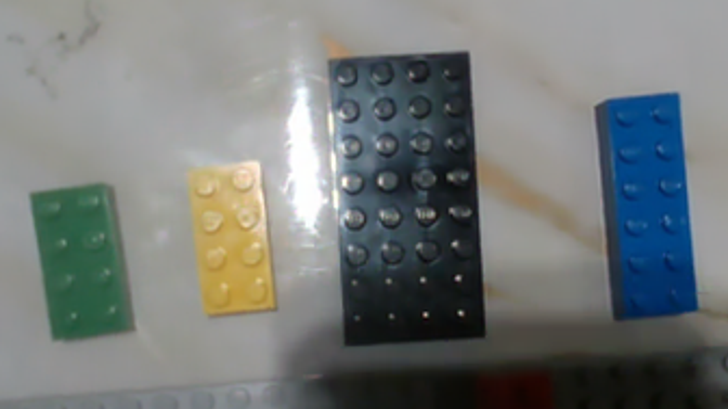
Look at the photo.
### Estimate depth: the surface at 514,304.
about 0.222 metres

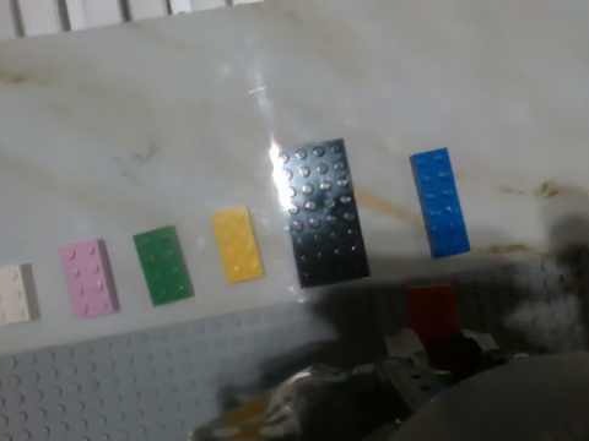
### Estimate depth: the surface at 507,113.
about 0.252 metres

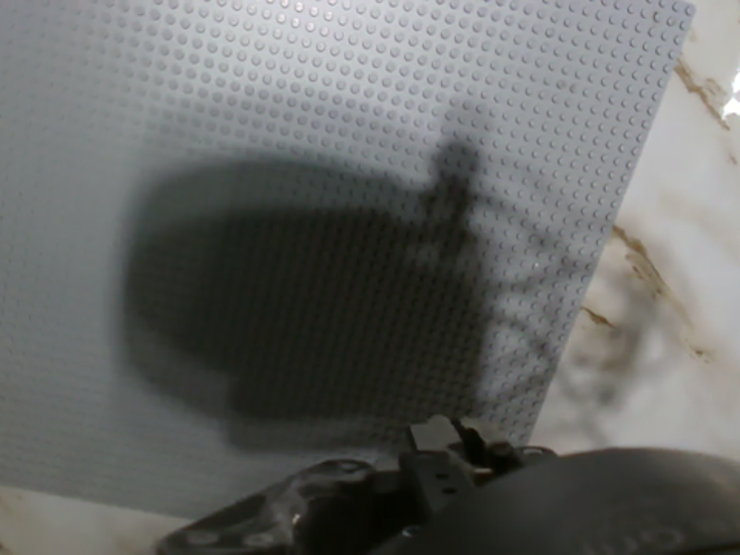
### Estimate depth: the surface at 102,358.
about 0.417 metres

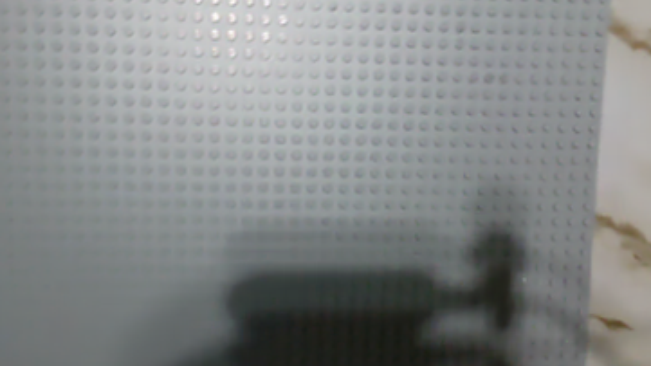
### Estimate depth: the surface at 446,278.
about 0.417 metres

